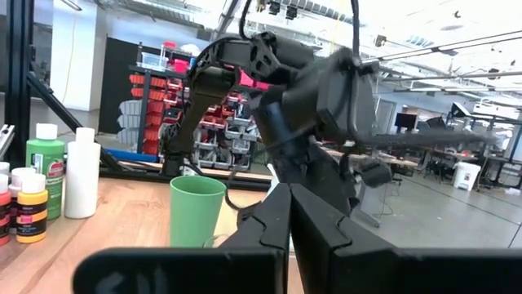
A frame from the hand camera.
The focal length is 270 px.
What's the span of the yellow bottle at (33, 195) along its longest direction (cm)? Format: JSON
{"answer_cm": 10.4}
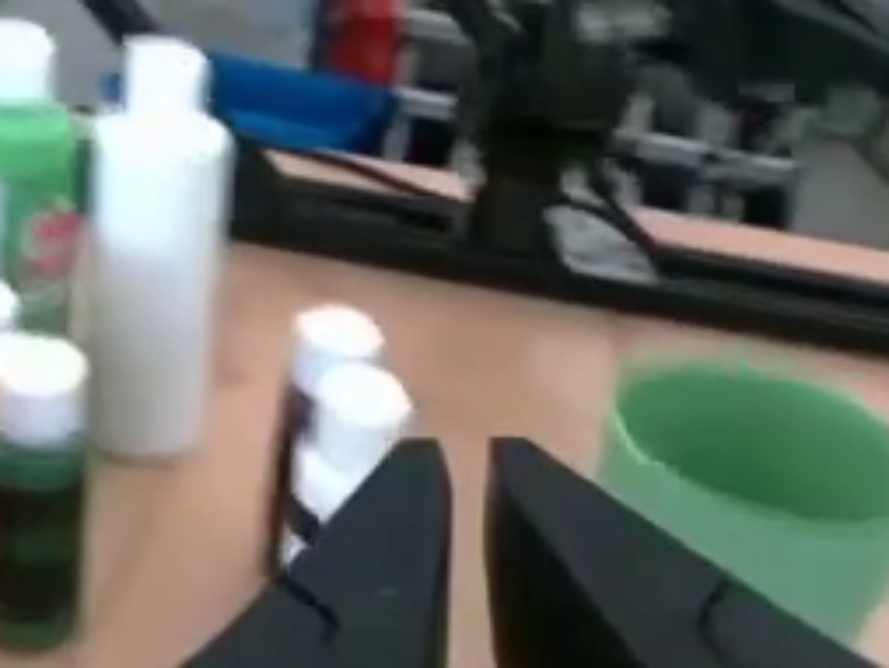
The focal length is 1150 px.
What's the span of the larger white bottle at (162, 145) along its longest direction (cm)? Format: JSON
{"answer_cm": 16.5}
